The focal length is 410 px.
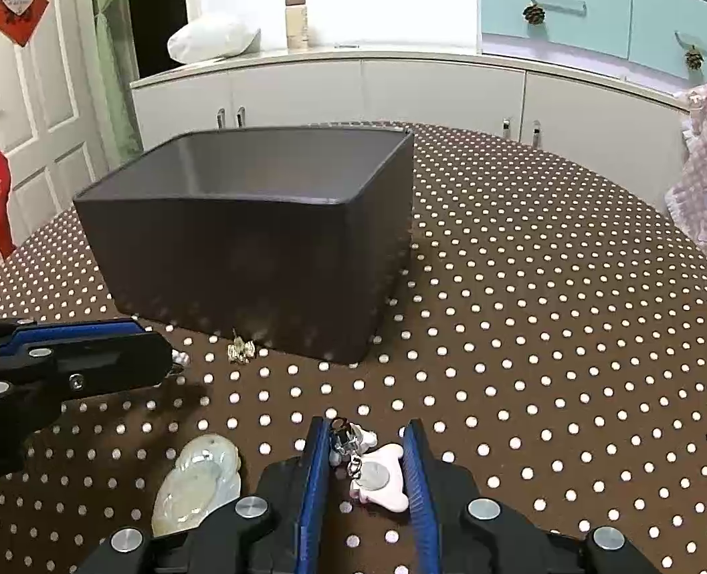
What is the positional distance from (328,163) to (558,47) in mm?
910

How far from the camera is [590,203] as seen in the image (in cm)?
27.8

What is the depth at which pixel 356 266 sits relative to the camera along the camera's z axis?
0.454 ft

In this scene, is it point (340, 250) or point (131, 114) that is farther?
point (131, 114)

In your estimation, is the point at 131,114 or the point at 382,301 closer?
the point at 382,301

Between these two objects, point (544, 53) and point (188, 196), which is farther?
point (544, 53)

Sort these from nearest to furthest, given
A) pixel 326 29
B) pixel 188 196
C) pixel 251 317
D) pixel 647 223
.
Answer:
pixel 188 196 < pixel 251 317 < pixel 647 223 < pixel 326 29

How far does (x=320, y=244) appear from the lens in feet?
0.43

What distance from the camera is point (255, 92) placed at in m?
1.00

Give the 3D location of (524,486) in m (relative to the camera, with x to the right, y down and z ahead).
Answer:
(0.055, 0.062, 0.113)

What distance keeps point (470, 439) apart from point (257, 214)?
0.339 feet

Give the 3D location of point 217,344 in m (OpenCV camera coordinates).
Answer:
(-0.060, 0.024, 0.174)

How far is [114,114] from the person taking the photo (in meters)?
1.95

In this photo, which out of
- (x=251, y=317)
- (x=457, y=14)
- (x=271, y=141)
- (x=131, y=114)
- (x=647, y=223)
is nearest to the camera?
(x=251, y=317)

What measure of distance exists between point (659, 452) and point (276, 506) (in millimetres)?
135

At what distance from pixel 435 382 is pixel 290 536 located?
0.305ft

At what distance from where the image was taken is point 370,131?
196 mm

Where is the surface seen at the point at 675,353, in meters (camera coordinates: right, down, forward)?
(0.150, 0.027, 0.148)

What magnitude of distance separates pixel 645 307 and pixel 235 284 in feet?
0.65

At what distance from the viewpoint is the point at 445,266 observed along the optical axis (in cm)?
21.2

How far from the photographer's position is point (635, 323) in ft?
0.55

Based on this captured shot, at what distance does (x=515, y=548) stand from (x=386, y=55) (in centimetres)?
98.5

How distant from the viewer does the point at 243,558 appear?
0.06 meters
